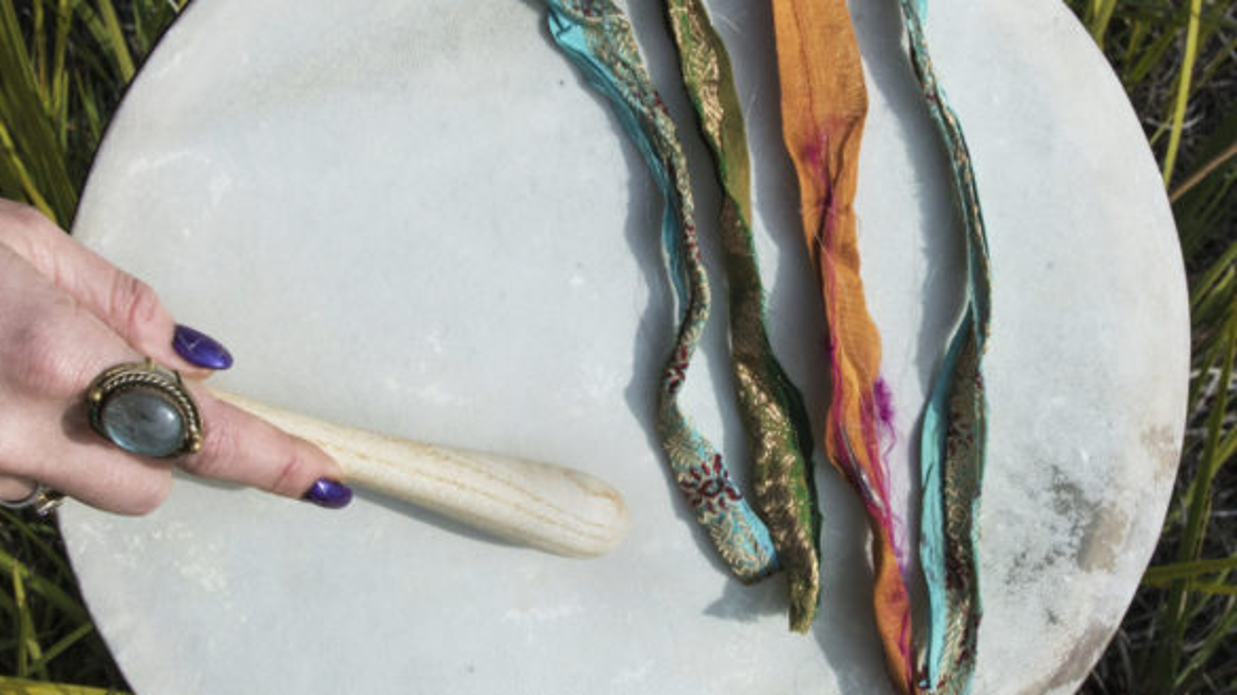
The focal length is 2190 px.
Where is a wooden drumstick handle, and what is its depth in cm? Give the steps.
Position in the image: (466, 482)
Edges: (212, 389), (626, 529)
Apparent span = sqrt((626 - 212)**2 + (529 - 389)**2) = 437 px
Actual span ~ 13.3 cm
Distance from the camera = focal length * actual span / apparent span = 2190 * 13.3 / 437 = 66.7 cm
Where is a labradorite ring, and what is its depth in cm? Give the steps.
Position in the image: (144, 410)
Edges: (91, 383), (199, 438)
Apparent span = sqrt((199 - 91)**2 + (438 - 383)**2) = 121 px
Actual span ~ 3.4 cm
Distance from the camera = focal length * actual span / apparent span = 2190 * 3.4 / 121 = 61.5 cm
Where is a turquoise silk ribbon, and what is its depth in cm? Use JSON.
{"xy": [967, 332], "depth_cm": 69.6}
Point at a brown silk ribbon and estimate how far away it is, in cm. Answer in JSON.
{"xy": [832, 216], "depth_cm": 69.0}
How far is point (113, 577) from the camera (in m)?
0.683
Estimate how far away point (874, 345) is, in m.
0.692
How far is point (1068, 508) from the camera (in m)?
0.712
